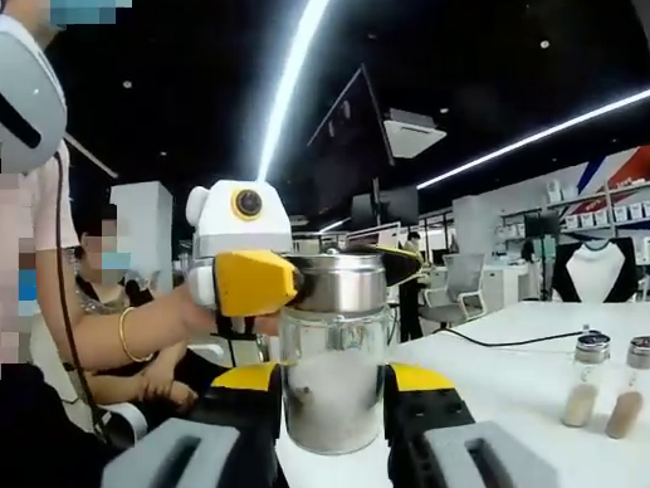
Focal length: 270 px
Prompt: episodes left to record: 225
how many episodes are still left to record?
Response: There are 225 episodes left to record.

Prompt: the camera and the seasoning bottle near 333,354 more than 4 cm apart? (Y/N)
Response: Y

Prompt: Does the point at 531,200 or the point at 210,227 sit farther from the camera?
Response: The point at 531,200

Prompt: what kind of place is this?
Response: It looks like an indoor office or lab with white tables and a dark ceiling with strip lights.

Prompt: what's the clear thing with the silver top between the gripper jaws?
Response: a glass jar with a metal lid

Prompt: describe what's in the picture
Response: A gripper holds a glass jar of pale contents while a second yellow-and-white gripper is at its metal lid, with people nearby and two small shaker bottles on a white table.

